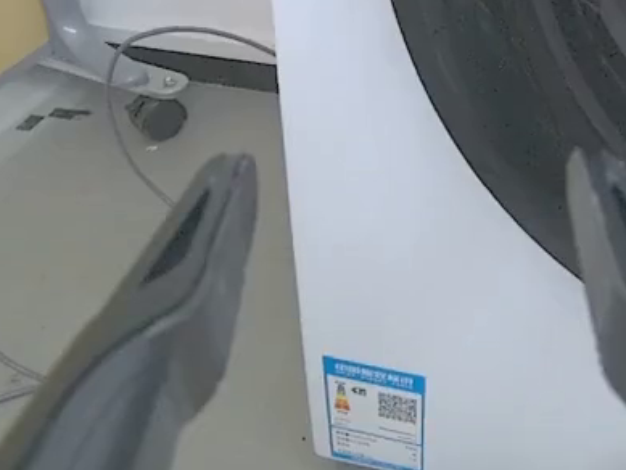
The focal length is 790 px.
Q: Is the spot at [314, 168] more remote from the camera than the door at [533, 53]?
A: Yes
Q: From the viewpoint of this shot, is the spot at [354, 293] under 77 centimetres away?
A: Yes
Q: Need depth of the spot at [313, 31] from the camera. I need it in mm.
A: Close to 373 millimetres.
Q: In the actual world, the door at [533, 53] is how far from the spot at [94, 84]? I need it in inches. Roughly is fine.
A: The distance is about 37 inches.
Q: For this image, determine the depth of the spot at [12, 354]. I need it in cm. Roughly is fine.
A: Looks like 77 centimetres.
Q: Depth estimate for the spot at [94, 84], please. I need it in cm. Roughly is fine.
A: It's about 115 centimetres away.
